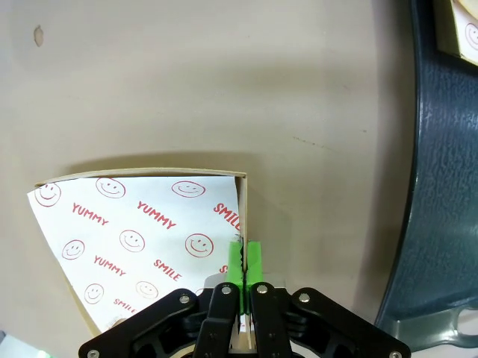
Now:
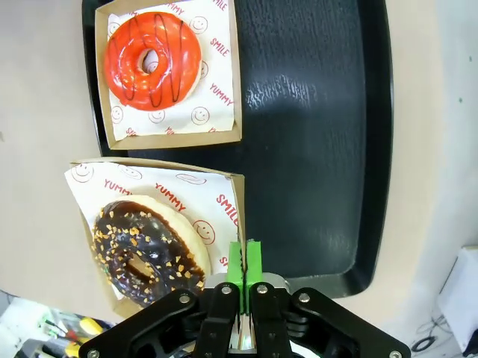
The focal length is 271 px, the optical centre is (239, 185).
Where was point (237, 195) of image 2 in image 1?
moved
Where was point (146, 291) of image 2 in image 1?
out of view
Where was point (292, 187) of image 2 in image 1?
out of view
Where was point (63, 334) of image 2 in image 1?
out of view
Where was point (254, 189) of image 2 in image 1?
out of view
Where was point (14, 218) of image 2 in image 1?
[32, 220]
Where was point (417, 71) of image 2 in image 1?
out of view
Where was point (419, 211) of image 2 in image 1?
out of view
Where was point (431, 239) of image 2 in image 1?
hidden
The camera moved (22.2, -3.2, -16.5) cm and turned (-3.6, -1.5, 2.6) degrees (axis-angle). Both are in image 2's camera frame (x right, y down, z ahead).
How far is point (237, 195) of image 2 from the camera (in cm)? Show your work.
Match in image 1: it moved, so can't triangulate
Depth by eye ≈ 14.7 cm
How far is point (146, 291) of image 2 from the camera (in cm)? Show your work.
Match in image 1: out of view, so can't triangulate
Depth by eye ≈ 16.5 cm
